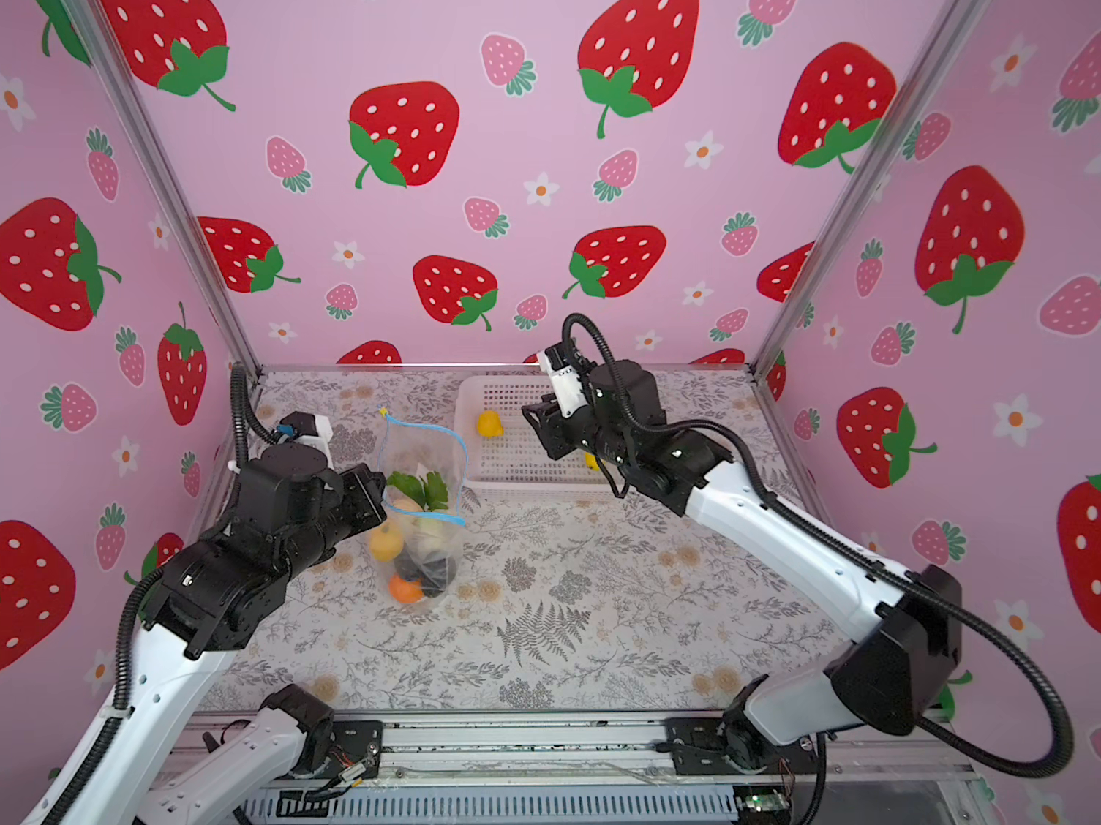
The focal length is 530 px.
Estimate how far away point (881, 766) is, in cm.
74.4
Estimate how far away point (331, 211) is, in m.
0.987
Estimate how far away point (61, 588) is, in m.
0.708
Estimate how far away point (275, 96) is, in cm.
83.8
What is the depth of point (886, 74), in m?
0.822
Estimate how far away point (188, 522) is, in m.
1.033
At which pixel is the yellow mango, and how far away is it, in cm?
(385, 545), 85.1 cm
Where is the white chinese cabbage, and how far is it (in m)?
(423, 537), 0.876 m
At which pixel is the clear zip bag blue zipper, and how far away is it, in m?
(429, 470), 0.850 m
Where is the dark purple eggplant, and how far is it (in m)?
(434, 573), 0.805 m
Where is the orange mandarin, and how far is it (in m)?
(406, 592), 0.852 m
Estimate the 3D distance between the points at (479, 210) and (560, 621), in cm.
74.0
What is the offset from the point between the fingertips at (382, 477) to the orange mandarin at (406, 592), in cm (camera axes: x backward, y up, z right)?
-18.5, -20.3, 0.5
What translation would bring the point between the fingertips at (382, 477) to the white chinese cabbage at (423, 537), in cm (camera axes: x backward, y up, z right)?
-20.9, -12.1, 3.1
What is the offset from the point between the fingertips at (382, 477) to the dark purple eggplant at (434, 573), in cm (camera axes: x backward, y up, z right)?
-13.7, -15.8, 5.3
